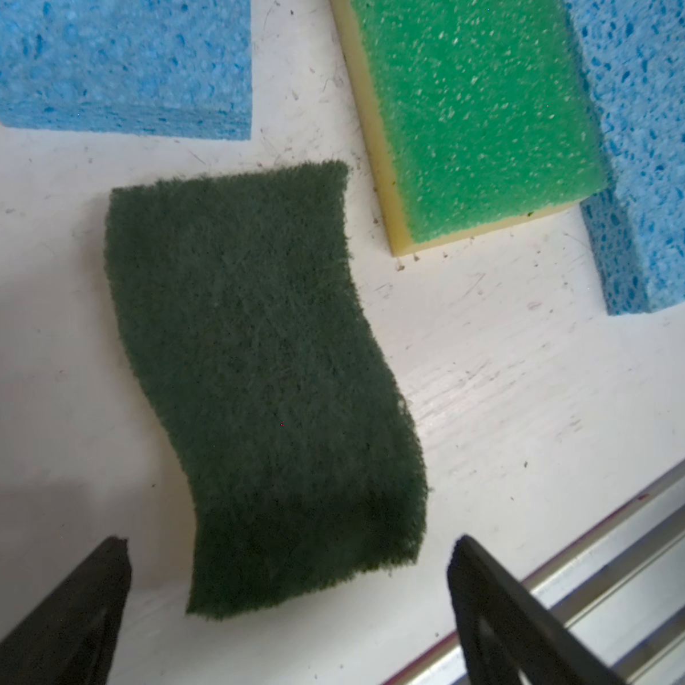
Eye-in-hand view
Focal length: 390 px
Looking at the picture, are the fingertips to the right or to the left of the light blue sponge at (80, 65)?
Options: left | right
right
Direction check: does moving the light blue sponge at (80, 65) to the dark-green wavy sponge at (267, 381) mean going left or right in the image?
Options: left | right
right
Starting at the dark-green wavy sponge at (267, 381) in the picture, would you move down or up to reach the light blue sponge at (80, 65)?
Options: up | down
up
Would the fingertips overshoot the dark-green wavy sponge at (267, 381) if the gripper advanced 1.4 cm?
Options: No | Yes
No
